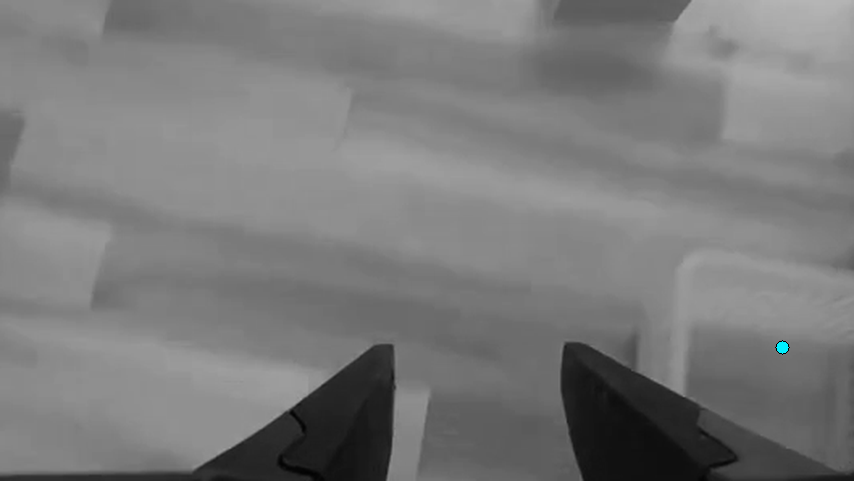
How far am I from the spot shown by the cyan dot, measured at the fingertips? Approximately 180 mm
